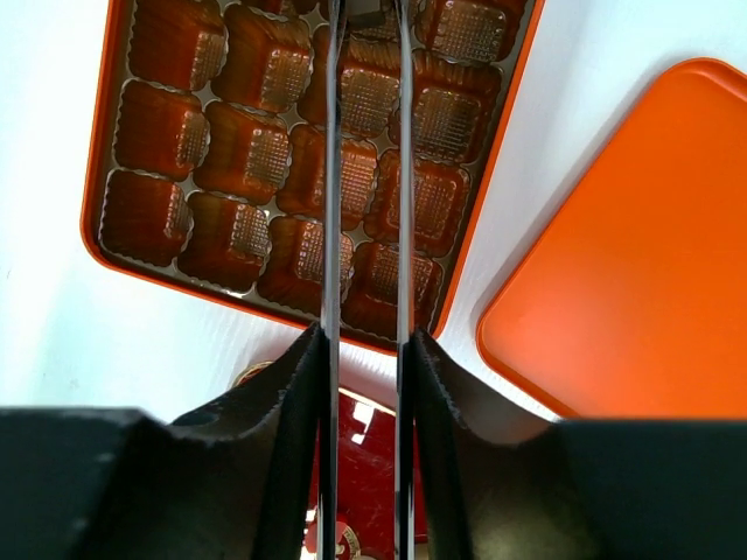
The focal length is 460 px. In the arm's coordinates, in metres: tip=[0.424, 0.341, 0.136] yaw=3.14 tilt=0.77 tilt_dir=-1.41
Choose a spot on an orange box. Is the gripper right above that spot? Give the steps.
Orange box: at (152, 128)
Spot straight below the gripper: (399, 290)
Offset right in the image ≈ -0.126 m
Offset up in the image ≈ 0.084 m
Image right, in the arm's axes = (cos(yaw), sin(yaw)) = (cos(3.14), sin(3.14)) = (-1.000, 0.002)
Image up, in the arm's axes = (-sin(yaw), cos(yaw)) = (-0.002, -1.000)
Move = offset right × image right + offset up × image up = -0.126 × (-1.000, 0.002) + 0.084 × (-0.002, -1.000) = (0.126, -0.084) m
New position = tip + move = (0.424, 0.341) + (0.126, -0.084) = (0.550, 0.257) m
Distance to move = √(0.126² + (-0.084)²) = 0.151 m
Lined up (within 0.02 m)? 0.151 ≥ 0.02, so no
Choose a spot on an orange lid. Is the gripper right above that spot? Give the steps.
Orange lid: at (630, 257)
Spot straight below the gripper: (399, 290)
Offset right in the image ≈ 0.121 m
Offset up in the image ≈ 0.020 m
Image right, in the arm's axes = (cos(yaw), sin(yaw)) = (cos(3.14), sin(3.14)) = (-1.000, 0.002)
Image up, in the arm's axes = (-sin(yaw), cos(yaw)) = (-0.002, -1.000)
Move = offset right × image right + offset up × image up = 0.121 × (-1.000, 0.002) + 0.020 × (-0.002, -1.000) = (-0.121, -0.020) m
New position = tip + move = (0.424, 0.341) + (-0.121, -0.020) = (0.303, 0.321) m
Distance to move = √((-0.121)² + (-0.020)²) = 0.123 m
Lined up (within 0.02 m)? 0.123 ≥ 0.02, so no
